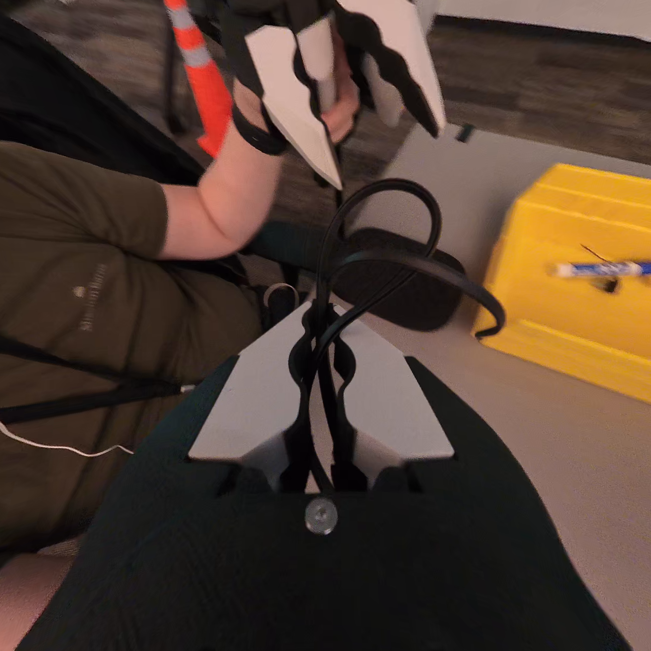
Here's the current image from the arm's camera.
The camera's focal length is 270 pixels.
The distance from the camera to pixel (84,60) is 225.0 centimeters.
Between pixel (568,133) and the orange cone seen at (208,91), the distance is 189.2 centimeters.
Measured from the camera, the orange cone seen at (208,91) is 137.4 centimeters away.
Straight-line distance, pixel (626,423) to the blue-and-white marker seen at (598,269): 18.4 centimeters.
Pixel (21,54) has a depth from the camera of 33.6 centimeters.
